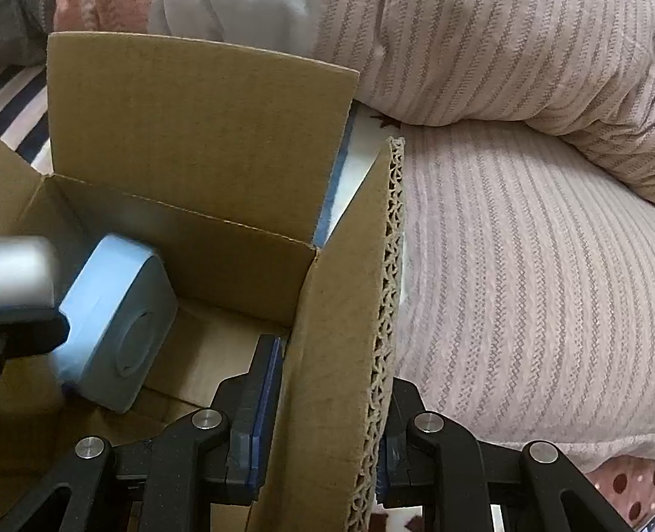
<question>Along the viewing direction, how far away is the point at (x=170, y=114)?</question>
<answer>Approximately 12.6 cm</answer>
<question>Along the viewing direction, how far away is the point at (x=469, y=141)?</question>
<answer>Approximately 28.4 cm</answer>
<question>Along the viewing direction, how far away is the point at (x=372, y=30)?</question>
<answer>Approximately 23.0 cm</answer>
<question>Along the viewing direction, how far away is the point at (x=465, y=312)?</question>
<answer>Approximately 19.9 cm</answer>
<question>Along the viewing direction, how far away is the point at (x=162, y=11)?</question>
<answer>Approximately 23.4 cm</answer>
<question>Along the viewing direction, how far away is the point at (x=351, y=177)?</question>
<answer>Approximately 31.3 cm</answer>
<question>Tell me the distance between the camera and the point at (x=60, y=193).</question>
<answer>Approximately 16.0 cm</answer>
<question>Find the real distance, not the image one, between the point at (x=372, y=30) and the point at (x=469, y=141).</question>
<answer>Approximately 11.8 cm</answer>
